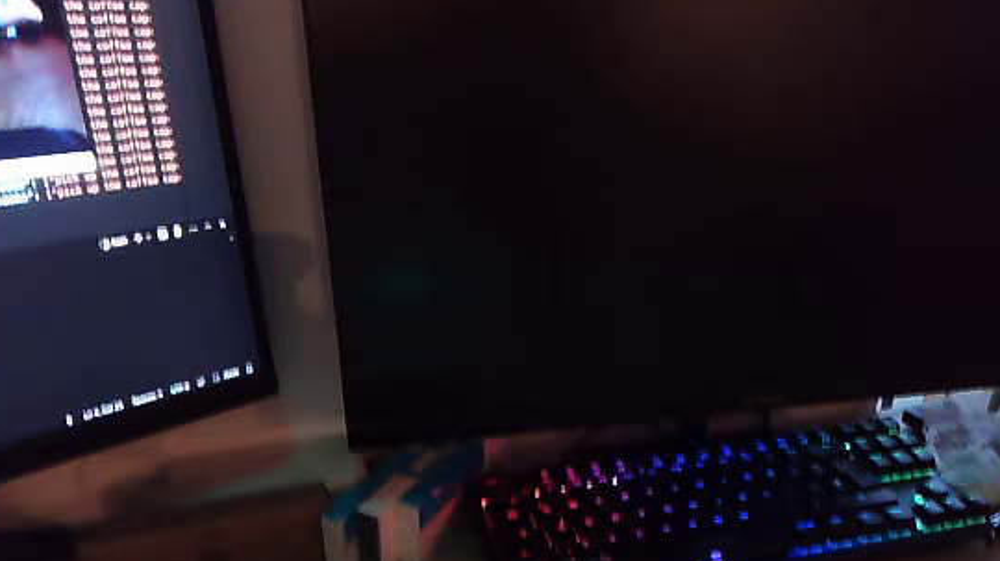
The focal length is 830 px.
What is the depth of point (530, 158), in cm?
44.1
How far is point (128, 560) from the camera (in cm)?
50.8
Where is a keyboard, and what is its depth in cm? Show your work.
Pixel: (723, 510)
Endpoints: (487, 536), (947, 484)
Size in the image = √((947 - 487)² + (536 - 484)²) = 463 px
Actual size ≈ 33.4 cm
Distance = focal length · actual size / size in the image = 830 · 33.4 / 463 = 59.9 cm
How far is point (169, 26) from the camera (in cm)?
42.6
